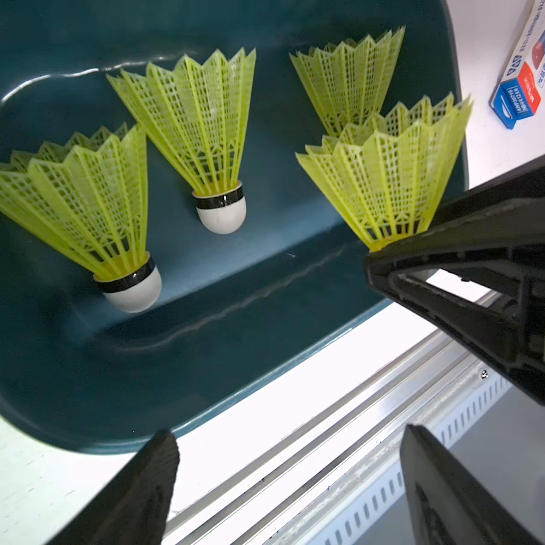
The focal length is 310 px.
Operator: Should the jaws be shifted right to match up with the box located at 52,377?
Robot: Nope
Operator: tcp to the box located at 52,377 along the approach axis, how far
I need it in mm. Use a full sentence.
Robot: In the gripper's forward direction, the gap from the tips to the box located at 52,377 measures 27 mm.
